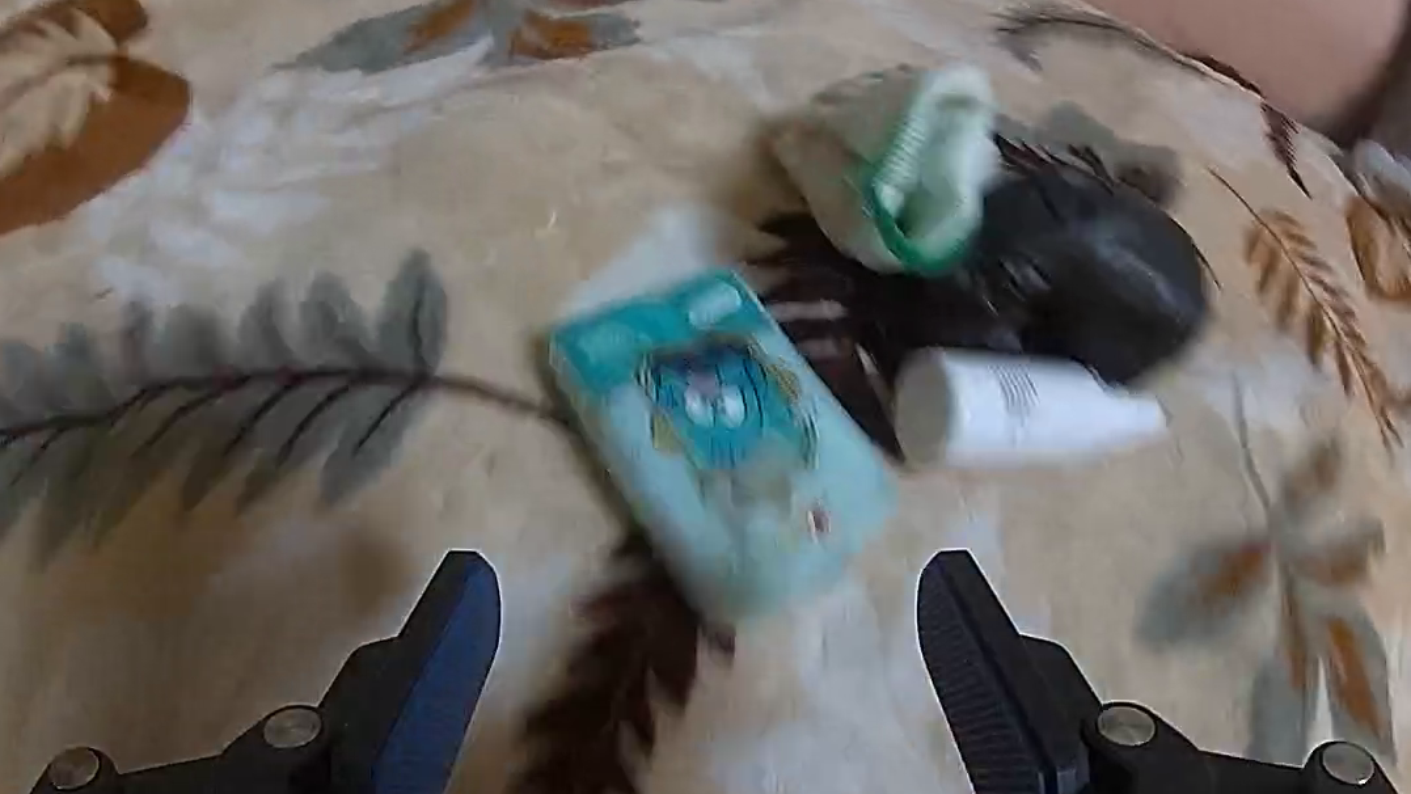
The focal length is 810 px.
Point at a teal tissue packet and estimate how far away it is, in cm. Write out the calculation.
Pixel: (748, 474)
Edges: (643, 298), (820, 589)
Size in the image = √((820 - 643)² + (589 - 298)²) = 341 px
Physical size ≈ 7.8 cm
Distance = focal length · physical size / size in the image = 810 · 7.8 / 341 = 18.5 cm
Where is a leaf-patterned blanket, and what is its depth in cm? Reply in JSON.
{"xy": [355, 60], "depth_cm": 23.6}
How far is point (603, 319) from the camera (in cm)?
18.1
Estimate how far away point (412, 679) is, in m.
0.083
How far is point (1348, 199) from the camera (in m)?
0.438
